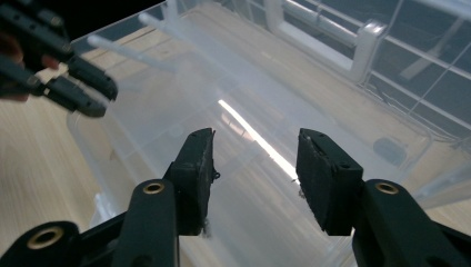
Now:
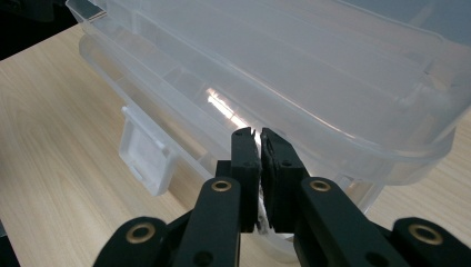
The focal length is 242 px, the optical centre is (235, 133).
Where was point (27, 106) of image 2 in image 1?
[16, 143]
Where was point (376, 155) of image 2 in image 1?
out of view
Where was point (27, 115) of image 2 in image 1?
[15, 153]
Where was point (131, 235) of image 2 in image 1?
on the gripper
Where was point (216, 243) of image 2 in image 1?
on the gripper
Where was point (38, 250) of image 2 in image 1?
out of view
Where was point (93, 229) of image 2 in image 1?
out of view
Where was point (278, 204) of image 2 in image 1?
on the gripper
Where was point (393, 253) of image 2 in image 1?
on the gripper
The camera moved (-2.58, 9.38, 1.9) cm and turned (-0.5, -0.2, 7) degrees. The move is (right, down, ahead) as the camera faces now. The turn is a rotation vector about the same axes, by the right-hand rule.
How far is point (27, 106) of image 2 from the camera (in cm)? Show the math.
Match in image 1: (16, 143)
Lens distortion: small
Corrected for the turn = (16, 143) rotated by (0.5, 0.2, -7) degrees = (20, 167)
Parallax in y = 167 - 106 = 61 px
Pixels from centre = 167 - 133 = 34 px
Depth = (focal length * move down - pixels from centre * move ahead) / parallax = (242 * 9.38 - 34 * 1.9) / 61 = (2269.96 - 64.6) / 61 = 2205.36 / 61 = 36.2 cm
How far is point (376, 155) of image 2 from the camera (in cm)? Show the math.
Match in image 1: out of view, so can't triangulate
Depth by eye ≈ 16.4 cm
